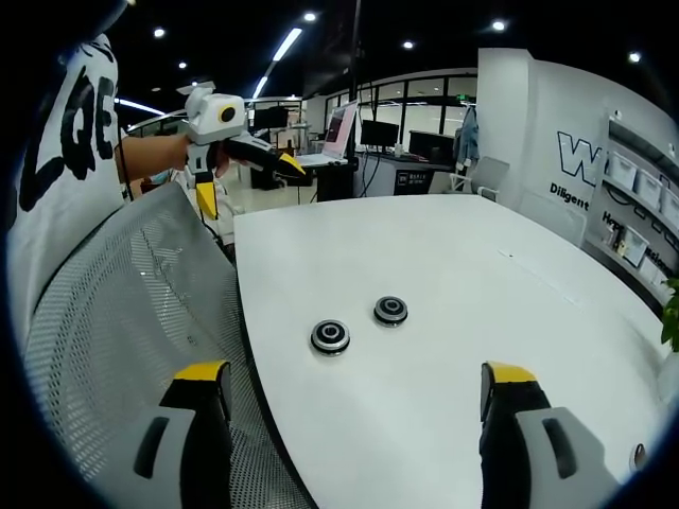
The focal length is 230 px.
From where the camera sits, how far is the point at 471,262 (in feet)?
1.406

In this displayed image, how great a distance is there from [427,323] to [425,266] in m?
0.148

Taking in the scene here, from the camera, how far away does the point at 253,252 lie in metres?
0.410

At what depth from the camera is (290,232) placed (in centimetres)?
49.4

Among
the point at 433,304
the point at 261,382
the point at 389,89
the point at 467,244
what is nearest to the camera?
the point at 261,382

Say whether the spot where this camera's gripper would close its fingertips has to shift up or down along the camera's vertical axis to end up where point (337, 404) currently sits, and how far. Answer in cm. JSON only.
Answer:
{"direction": "down", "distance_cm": 7.7}

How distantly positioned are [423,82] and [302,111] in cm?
279.4

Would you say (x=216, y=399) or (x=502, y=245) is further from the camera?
(x=502, y=245)

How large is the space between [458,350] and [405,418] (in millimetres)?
115

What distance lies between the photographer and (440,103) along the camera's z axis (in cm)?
295.5

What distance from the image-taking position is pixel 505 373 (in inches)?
3.02

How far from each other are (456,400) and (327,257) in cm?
31.5

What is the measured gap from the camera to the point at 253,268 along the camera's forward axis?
1.197 feet

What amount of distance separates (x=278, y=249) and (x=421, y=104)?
4.325 metres

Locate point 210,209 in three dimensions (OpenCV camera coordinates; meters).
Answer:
(-0.175, -0.063, 0.238)

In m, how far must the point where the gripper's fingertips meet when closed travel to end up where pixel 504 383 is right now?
0.085

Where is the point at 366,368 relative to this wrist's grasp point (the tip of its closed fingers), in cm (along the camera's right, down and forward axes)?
(1.4, 5.6, 9.7)

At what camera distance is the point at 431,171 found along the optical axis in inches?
87.60

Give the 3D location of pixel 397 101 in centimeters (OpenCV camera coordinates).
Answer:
(98.1, -329.5, 374.6)

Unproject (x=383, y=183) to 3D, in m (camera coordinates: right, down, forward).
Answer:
(0.358, -0.811, 2.288)

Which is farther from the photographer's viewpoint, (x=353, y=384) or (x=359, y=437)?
(x=353, y=384)

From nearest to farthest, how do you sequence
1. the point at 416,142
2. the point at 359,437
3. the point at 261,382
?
the point at 359,437
the point at 261,382
the point at 416,142

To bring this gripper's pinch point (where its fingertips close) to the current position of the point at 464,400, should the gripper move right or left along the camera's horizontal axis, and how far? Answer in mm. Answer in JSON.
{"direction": "right", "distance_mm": 117}

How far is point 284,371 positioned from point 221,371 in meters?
0.140

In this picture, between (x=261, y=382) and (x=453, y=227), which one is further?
(x=453, y=227)

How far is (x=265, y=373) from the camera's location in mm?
205

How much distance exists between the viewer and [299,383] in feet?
0.658
